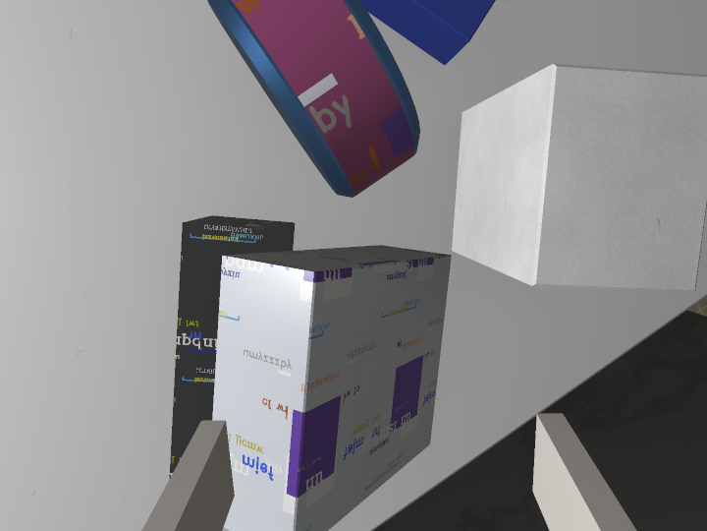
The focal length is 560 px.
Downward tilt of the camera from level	81 degrees
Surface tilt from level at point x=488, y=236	90 degrees
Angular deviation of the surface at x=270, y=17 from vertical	74 degrees
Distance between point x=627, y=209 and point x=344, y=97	86 mm
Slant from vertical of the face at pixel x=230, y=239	90 degrees
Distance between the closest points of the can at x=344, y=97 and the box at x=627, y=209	26 mm
